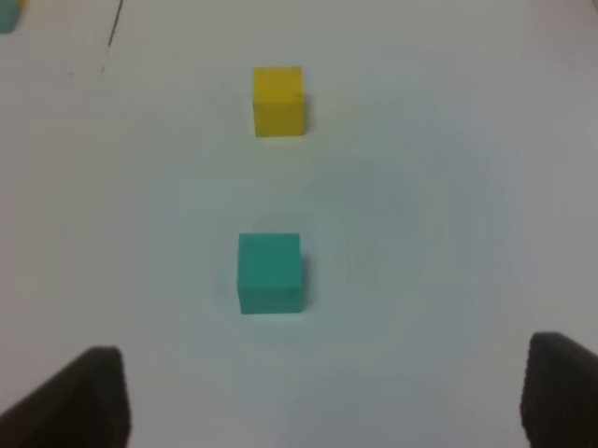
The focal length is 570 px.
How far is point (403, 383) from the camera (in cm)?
35.3
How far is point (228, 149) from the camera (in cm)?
46.3
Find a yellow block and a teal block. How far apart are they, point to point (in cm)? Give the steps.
Yellow block: at (277, 100), depth ~ 44.5 cm
Teal block: at (270, 272), depth ~ 35.8 cm
Gap across the image ~ 12.7 cm
Depth gap = 44.5 - 35.8 = 8.7 cm
Total distance = sqrt(gap across the image**2 + depth gap**2) = sqrt(12.7**2 + 8.7**2) = 15.4 cm
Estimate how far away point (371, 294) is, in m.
0.388
